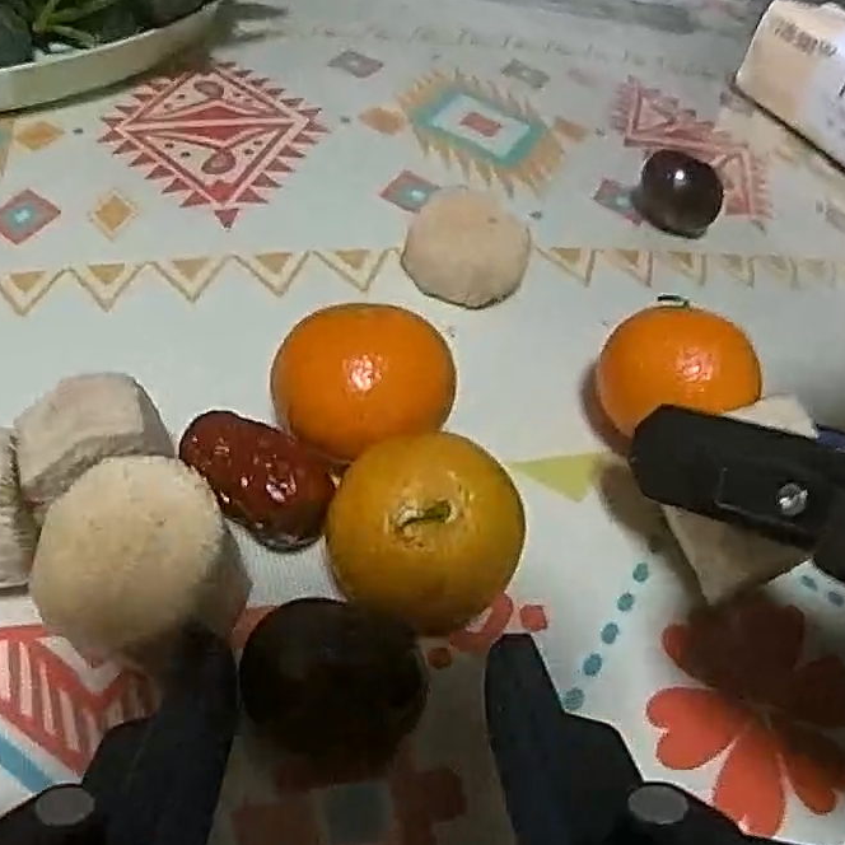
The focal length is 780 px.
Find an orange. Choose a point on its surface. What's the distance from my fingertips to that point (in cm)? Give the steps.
Where the fingertips would meet: pixel (360, 654), depth ≈ 13.1 cm
Orange: pixel (428, 516), depth ≈ 12.0 cm
Forward = object depth - fingertip depth = 12.0 - 13.1 = -1.1 cm
Right of the fingertips ≈ 1.0 cm
Down from the fingertips ≈ -2.5 cm
Straight-line distance = √(forward² + right² + down²) = √((-1.1)² + 1.0² + (-2.5)²) = 2.9 cm
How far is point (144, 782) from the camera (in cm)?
8.3
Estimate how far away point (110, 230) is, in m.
0.195
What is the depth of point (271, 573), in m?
0.143
